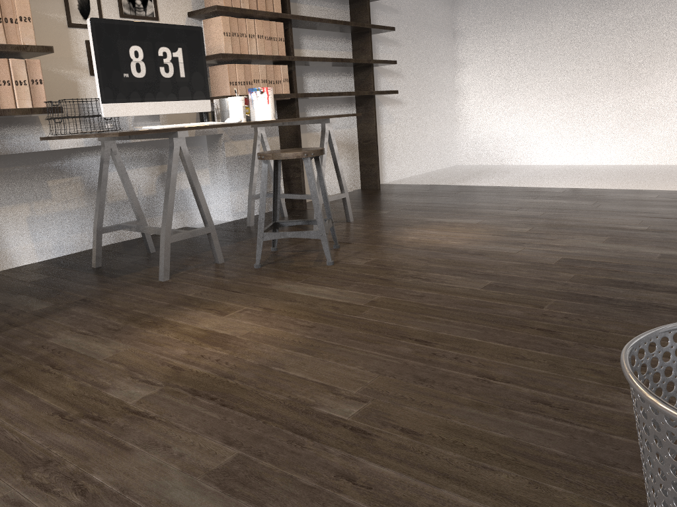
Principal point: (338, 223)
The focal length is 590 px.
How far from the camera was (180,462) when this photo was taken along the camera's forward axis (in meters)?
1.20

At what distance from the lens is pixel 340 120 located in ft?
15.9

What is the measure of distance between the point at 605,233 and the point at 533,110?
337cm

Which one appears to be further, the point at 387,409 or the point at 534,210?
the point at 534,210

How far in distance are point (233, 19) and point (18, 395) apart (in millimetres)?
2634

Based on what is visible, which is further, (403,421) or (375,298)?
(375,298)

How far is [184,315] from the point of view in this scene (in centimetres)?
210

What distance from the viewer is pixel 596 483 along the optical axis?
1.04m

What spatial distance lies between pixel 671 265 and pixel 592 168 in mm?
3420

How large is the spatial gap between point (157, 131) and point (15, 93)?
711 millimetres

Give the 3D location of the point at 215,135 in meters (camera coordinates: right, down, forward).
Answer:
(-0.83, -0.59, 3.93)

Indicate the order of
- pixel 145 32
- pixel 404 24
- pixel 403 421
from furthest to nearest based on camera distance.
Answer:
1. pixel 404 24
2. pixel 145 32
3. pixel 403 421

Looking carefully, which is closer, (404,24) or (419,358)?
(419,358)

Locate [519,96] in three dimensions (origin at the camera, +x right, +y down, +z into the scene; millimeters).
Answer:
(1855, -1297, 6006)

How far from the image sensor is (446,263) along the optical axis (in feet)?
8.34

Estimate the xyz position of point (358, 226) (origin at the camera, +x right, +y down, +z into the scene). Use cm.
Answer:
(12, 2, 350)

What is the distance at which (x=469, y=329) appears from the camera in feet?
5.87

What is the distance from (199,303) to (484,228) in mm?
1651

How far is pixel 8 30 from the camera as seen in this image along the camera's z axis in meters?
2.57

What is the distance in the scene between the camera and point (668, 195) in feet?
12.4

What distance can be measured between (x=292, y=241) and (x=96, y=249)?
100 centimetres

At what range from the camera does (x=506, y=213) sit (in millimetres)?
3551

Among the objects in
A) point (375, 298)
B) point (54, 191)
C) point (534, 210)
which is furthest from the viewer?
point (534, 210)
